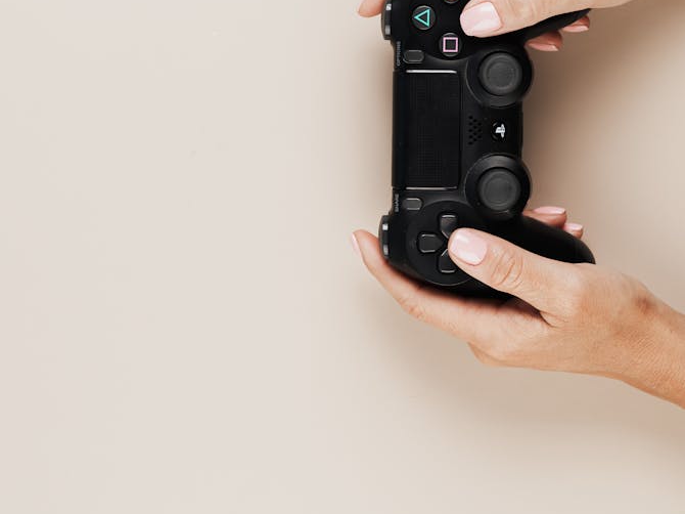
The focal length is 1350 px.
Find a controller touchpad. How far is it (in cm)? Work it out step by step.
Location: (431, 129)
Opposite edges: (431, 71), (432, 187)
Span in the image = √((432 − 431)² + (187 − 71)²) = 116 px
Real span ≈ 5.8 cm
Depth = focal length × real span ÷ span in the image = 1350 × 5.8 ÷ 116 = 67.5 cm
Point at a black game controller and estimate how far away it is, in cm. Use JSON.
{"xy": [460, 129], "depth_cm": 67.3}
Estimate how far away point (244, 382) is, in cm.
73.5
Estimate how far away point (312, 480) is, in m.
0.73
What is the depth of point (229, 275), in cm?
73.5
